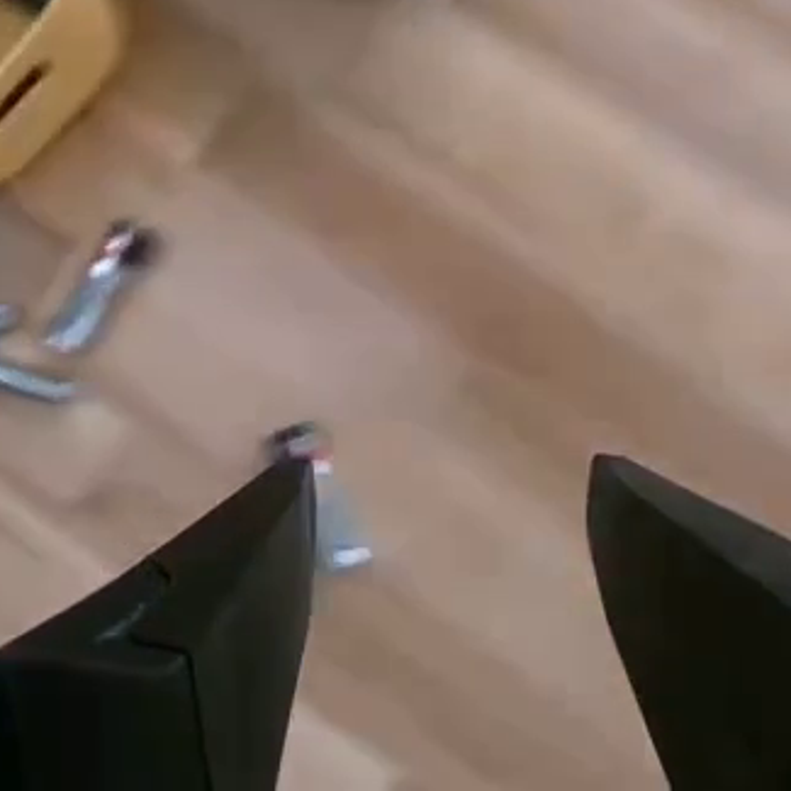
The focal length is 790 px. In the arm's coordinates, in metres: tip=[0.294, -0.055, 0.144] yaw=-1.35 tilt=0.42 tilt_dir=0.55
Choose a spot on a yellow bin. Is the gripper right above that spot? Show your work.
Yellow bin: at (23, 64)
Spot straight below the gripper: (482, 428)
Error right in the image ≈ -0.131 m
Error up in the image ≈ 0.107 m
Image right, in the arm's axes = (cos(yaw), sin(yaw)) = (cos(-1.35), sin(-1.35)) = (0.219, -0.976)
Image up, in the arm's axes = (-sin(yaw), cos(yaw)) = (0.976, 0.219)
Move = error right × image right + error up × image up = -0.131 × (0.219, -0.976) + 0.107 × (0.976, 0.219) = (0.076, 0.151) m
New position = tip + move = (0.294, -0.055) + (0.076, 0.151) = (0.370, 0.096) m
Distance to move = √(0.076² + 0.151²) = 0.169 m
Lined up (within 0.02 m)? 0.169 ≥ 0.02, so no
